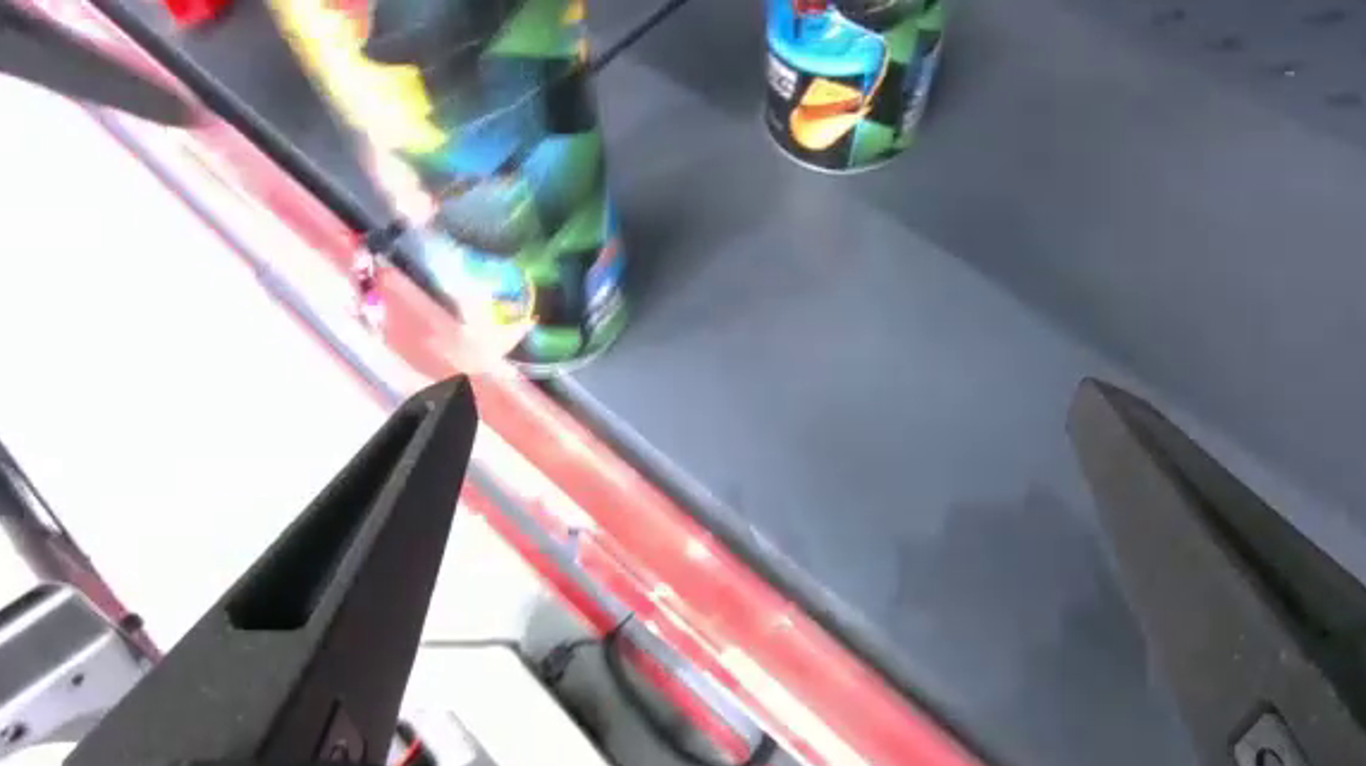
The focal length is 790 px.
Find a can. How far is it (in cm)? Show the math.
Location: (851, 60)
Opposite edges: (767, 85), (930, 85)
Apparent size = 930 - 767 = 163 px
Real size ~ 6.1 cm
Depth = focal length * real size / apparent size = 790 * 6.1 / 163 = 29.6 cm
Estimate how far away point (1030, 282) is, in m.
0.300
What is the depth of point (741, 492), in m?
0.267
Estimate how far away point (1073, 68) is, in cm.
34.6
